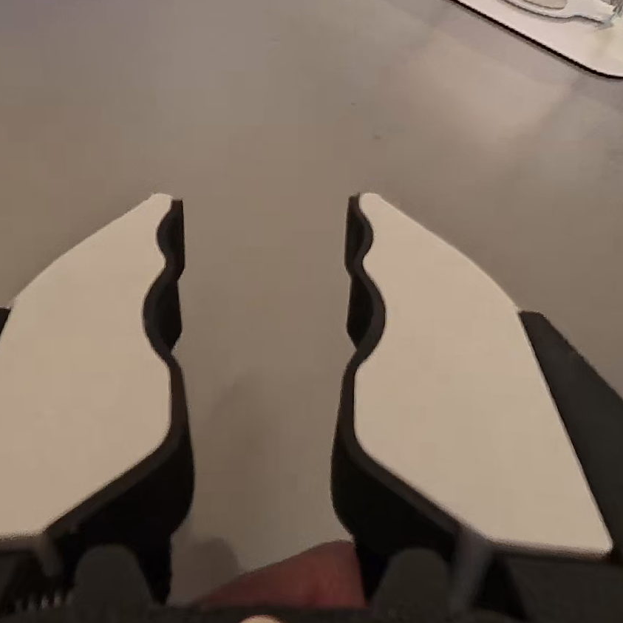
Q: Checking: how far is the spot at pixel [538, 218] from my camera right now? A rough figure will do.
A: 0.31 m
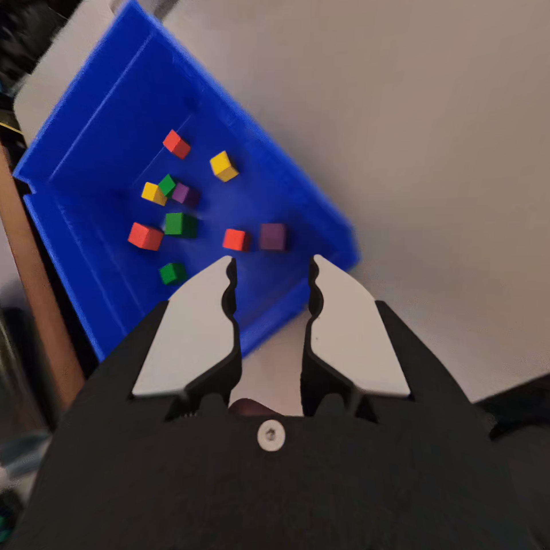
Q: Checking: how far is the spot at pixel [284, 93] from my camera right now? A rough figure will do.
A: 0.26 m
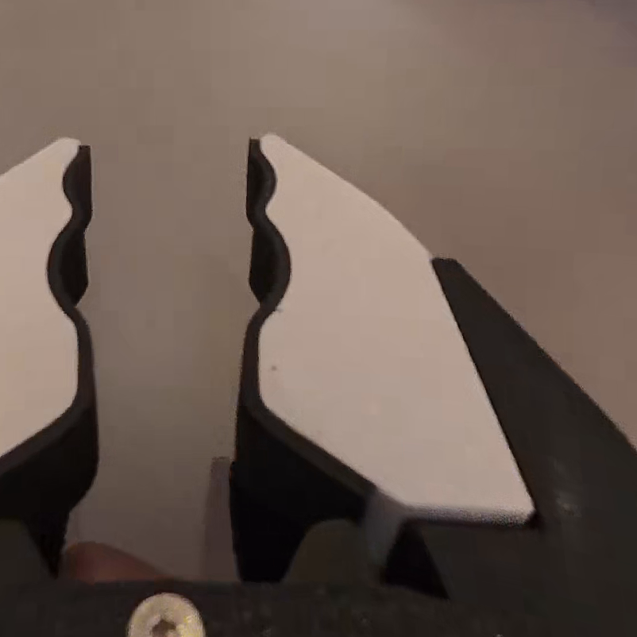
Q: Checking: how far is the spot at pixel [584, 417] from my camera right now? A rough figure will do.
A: 0.08 m
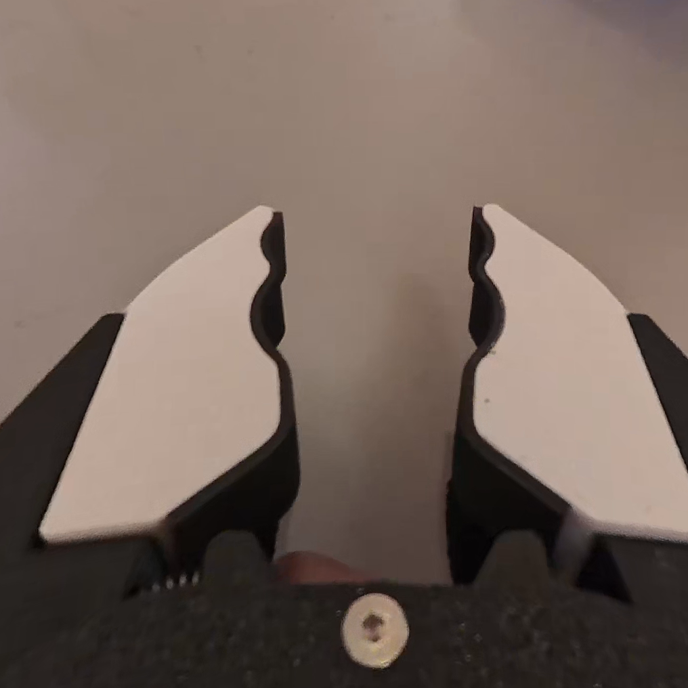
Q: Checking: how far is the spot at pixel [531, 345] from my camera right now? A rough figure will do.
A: 0.08 m
